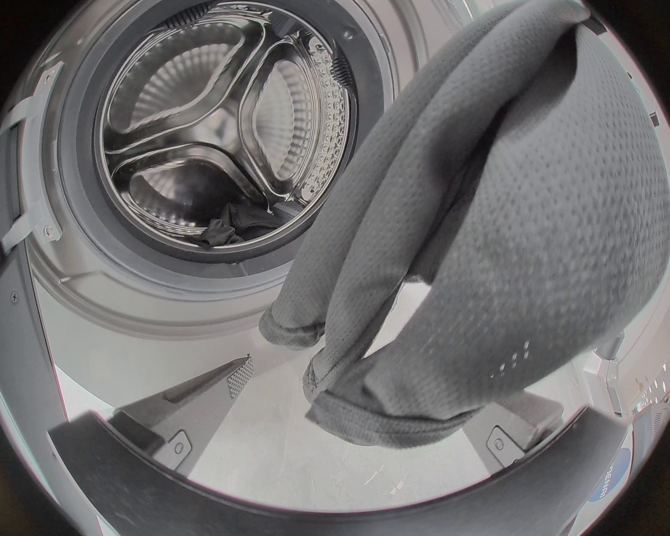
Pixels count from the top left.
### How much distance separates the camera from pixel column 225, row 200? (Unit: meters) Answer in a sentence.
From the viewpoint of this photo, pixel column 225, row 200 is 0.382 m away.

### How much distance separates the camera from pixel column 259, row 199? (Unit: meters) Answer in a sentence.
From the viewpoint of this photo, pixel column 259, row 199 is 0.438 m away.

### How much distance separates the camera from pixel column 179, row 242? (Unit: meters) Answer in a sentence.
From the viewpoint of this photo, pixel column 179, row 242 is 0.179 m away.

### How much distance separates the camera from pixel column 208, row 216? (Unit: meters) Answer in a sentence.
From the viewpoint of this photo, pixel column 208, row 216 is 0.377 m away.

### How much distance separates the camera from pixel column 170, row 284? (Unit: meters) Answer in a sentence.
From the viewpoint of this photo, pixel column 170, row 284 is 0.136 m away.

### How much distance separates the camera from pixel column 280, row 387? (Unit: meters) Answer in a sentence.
From the viewpoint of this photo, pixel column 280, row 387 is 0.379 m away.

